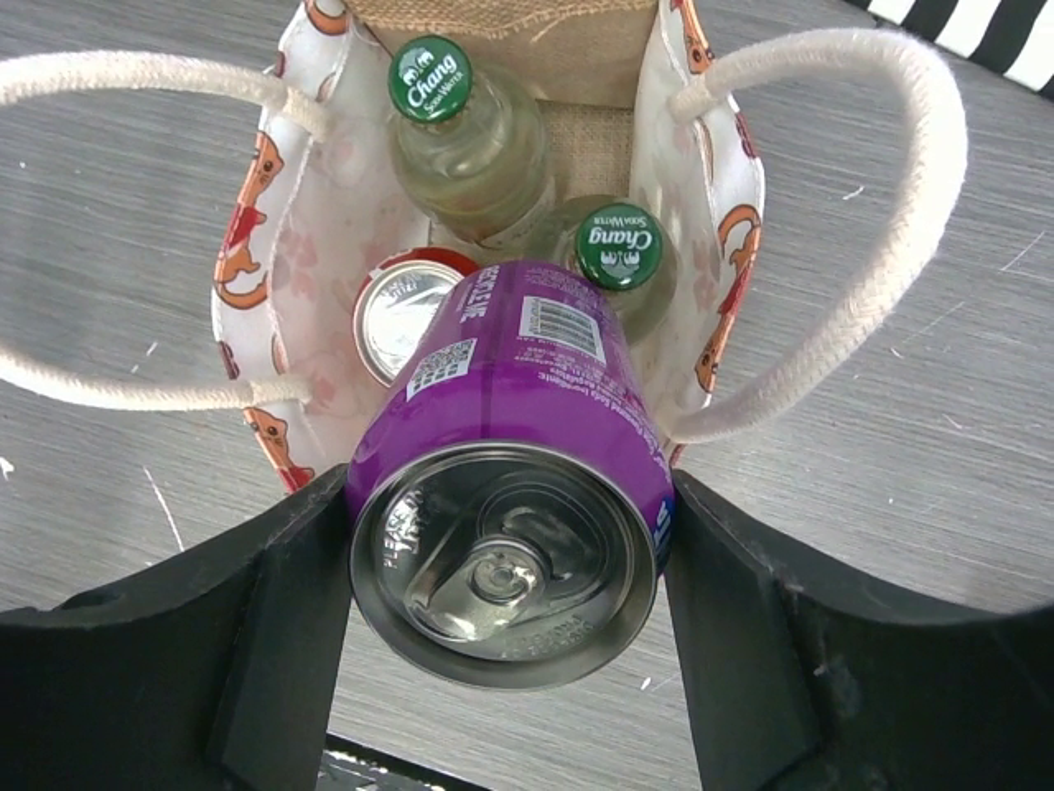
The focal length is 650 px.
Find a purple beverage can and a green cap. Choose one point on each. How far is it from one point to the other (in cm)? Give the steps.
Purple beverage can: at (511, 490), depth ≈ 11.3 cm
Green cap: at (430, 73), depth ≈ 19.6 cm
Difference in the image plane ≈ 11.8 cm
Depth difference = 19.6 - 11.3 = 8.3 cm
Total distance = √(difference in the image plane² + depth difference²) = √(11.8² + 8.3²) = 14.4 cm
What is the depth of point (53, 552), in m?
0.41
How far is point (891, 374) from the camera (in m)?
0.35
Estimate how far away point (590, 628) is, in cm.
12.2
